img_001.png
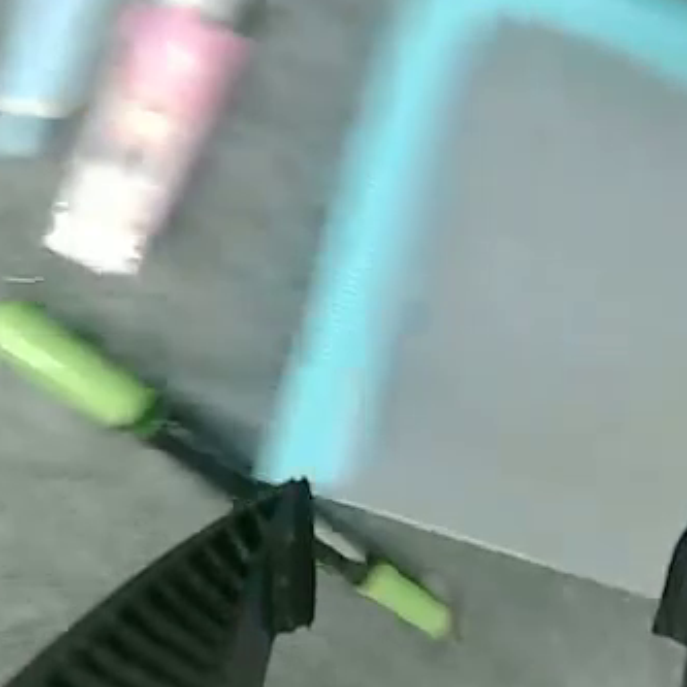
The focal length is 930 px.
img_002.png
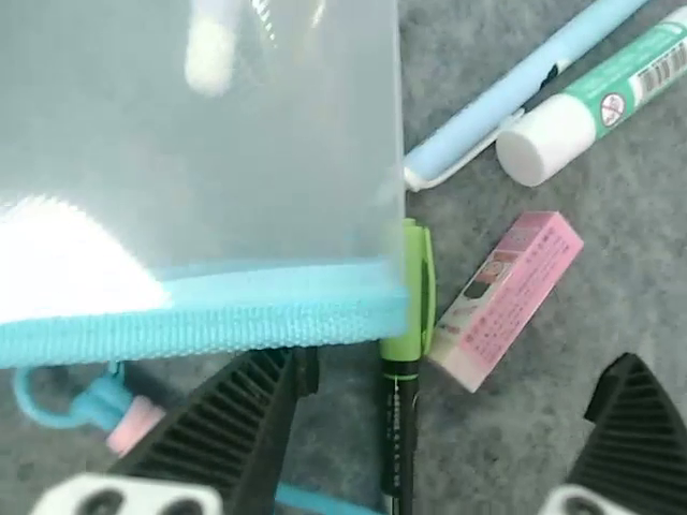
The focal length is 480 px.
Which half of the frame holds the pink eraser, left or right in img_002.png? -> Right.
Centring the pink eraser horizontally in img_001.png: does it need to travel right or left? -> Right.
